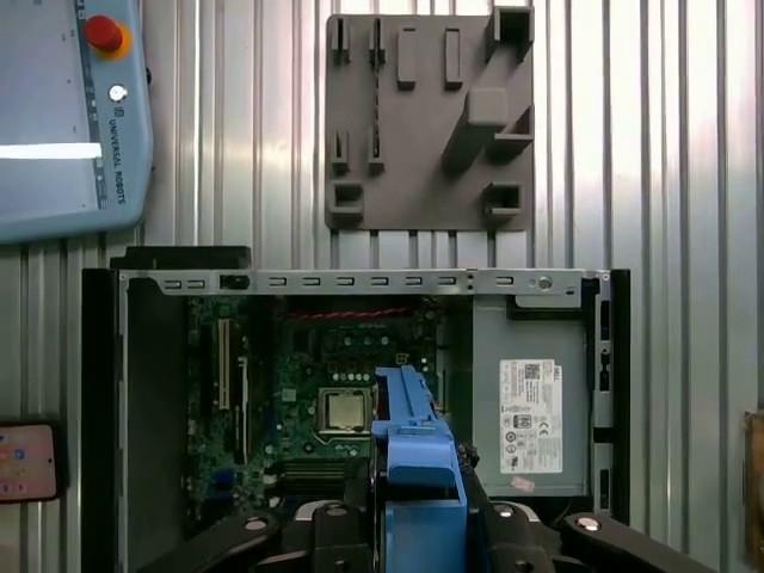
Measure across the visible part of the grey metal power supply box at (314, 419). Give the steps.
Physical size ~ 35.6 cm
Edges: (82, 419), (627, 419)
Size in pixels = 627 - 82 = 545 px
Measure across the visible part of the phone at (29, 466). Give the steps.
Physical size ~ 7.6 cm
Edges: (29, 424), (29, 500)
Size in pixels = 500 - 424 = 76 px
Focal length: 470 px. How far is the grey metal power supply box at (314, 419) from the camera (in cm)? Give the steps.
Depth = focal length * physical size / size in pixels = 470 * 35.6 / 545 = 30.7 cm
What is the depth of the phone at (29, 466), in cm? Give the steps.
Depth = focal length * physical size / size in pixels = 470 * 7.6 / 76 = 47.0 cm
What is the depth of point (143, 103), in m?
0.44
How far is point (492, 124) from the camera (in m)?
0.34
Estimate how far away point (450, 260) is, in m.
0.48
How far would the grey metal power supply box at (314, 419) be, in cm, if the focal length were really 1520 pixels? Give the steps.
Depth = focal length * physical size / size in pixels = 1520 * 35.6 / 545 = 99.3 cm
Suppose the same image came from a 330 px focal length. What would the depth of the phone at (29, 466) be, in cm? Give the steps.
Depth = focal length * physical size / size in pixels = 330 * 7.6 / 76 = 33.0 cm
